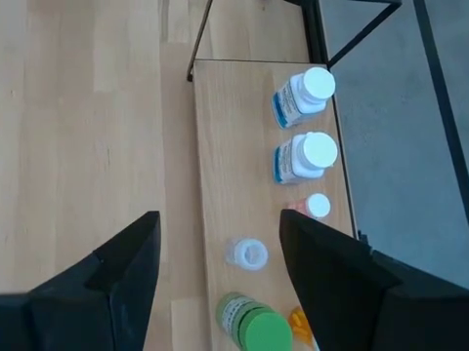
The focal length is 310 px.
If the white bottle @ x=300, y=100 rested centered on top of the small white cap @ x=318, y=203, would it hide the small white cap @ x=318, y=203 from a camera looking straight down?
Yes.
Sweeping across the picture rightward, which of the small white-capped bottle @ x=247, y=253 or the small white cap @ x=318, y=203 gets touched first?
The small white-capped bottle.
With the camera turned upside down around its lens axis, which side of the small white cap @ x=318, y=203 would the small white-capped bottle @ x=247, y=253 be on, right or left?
Right.
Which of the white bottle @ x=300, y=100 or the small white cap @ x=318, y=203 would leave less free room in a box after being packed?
The white bottle.
